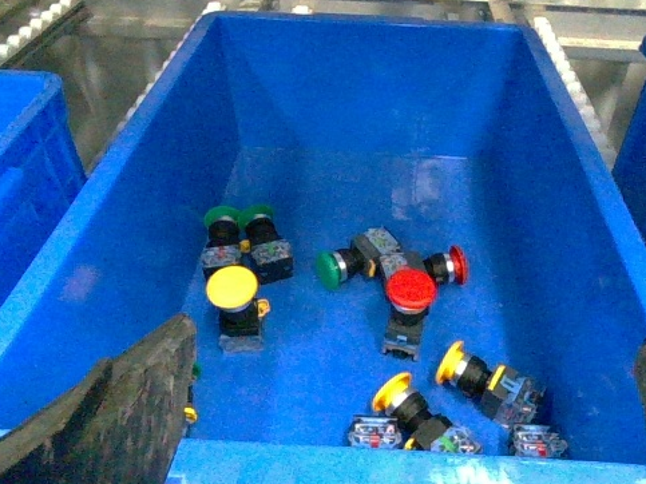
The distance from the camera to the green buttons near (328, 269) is 506 mm.
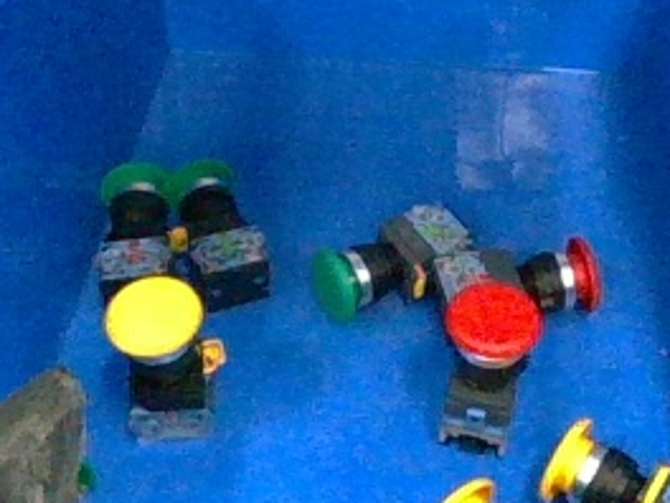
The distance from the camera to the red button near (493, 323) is 435 mm.
